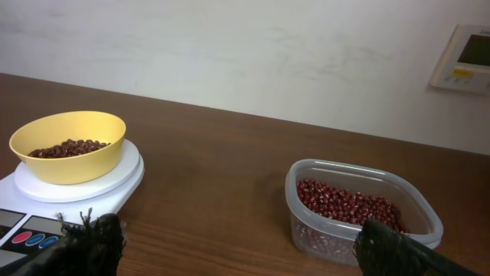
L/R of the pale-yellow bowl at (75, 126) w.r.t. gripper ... left
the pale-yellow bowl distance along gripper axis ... 9.9 inches
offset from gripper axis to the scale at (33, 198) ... left by 9.4 inches; down by 4.2 inches
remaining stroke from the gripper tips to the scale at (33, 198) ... 5.9 inches
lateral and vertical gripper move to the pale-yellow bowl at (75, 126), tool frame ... left by 9.4 inches; down by 2.3 inches
